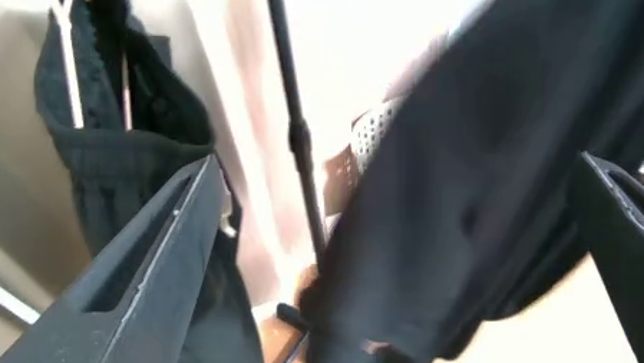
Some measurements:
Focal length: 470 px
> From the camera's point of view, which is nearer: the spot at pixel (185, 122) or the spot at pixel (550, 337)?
the spot at pixel (185, 122)
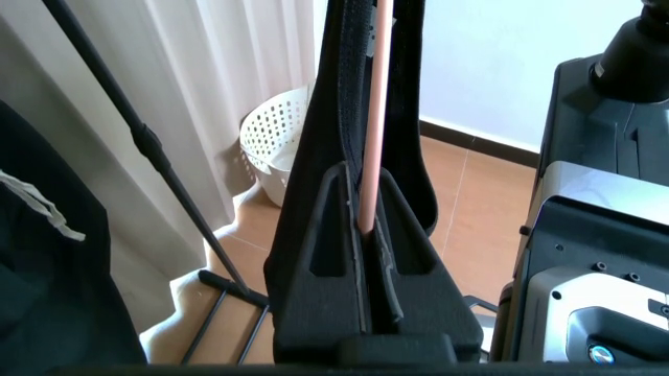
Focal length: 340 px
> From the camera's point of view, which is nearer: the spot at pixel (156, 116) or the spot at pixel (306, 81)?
the spot at pixel (156, 116)
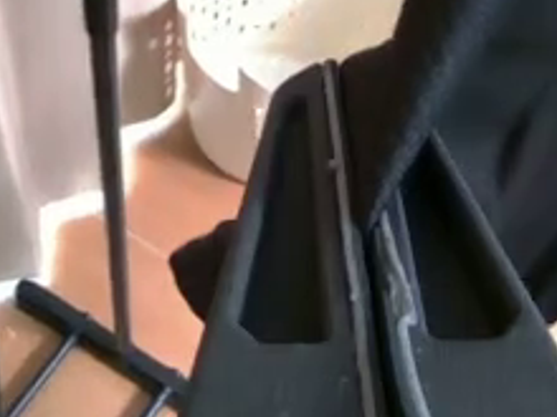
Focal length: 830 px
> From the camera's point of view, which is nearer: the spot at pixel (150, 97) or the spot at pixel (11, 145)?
the spot at pixel (11, 145)
